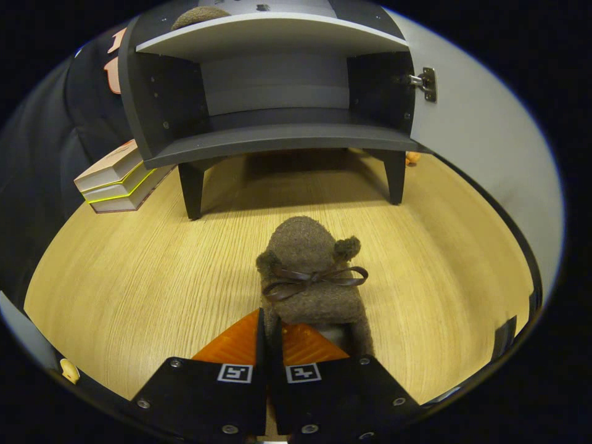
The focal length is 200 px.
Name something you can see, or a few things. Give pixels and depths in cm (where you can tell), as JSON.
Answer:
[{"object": "light wood floor", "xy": [145, 277], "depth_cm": 19.5}, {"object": "fuzzy brown shoe", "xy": [310, 271]}, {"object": "dark grey shoe cabinet", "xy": [275, 145], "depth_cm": 19.4}, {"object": "cabinet door", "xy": [478, 142]}]

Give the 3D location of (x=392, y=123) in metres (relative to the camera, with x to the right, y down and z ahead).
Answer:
(0.161, -0.180, 0.262)

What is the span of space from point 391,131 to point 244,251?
0.921 feet

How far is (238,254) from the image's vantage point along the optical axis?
0.767 feet

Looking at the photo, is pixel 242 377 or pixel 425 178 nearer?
pixel 242 377

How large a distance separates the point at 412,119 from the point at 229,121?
277mm

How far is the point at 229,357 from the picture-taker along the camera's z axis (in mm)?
75

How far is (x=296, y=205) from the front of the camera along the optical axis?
311 millimetres

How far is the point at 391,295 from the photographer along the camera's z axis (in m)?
0.18

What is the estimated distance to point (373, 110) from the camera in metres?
0.30

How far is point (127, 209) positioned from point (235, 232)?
9.94 inches

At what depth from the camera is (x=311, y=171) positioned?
40.1 centimetres

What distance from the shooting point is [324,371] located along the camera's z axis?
6.1cm

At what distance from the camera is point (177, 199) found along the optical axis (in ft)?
1.06

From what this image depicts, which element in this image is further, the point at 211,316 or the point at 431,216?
the point at 431,216

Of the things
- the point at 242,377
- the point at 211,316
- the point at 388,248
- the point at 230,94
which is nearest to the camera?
the point at 242,377

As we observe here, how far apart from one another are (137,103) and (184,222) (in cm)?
21.3

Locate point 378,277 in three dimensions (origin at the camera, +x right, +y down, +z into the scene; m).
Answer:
(0.092, 0.068, 0.202)
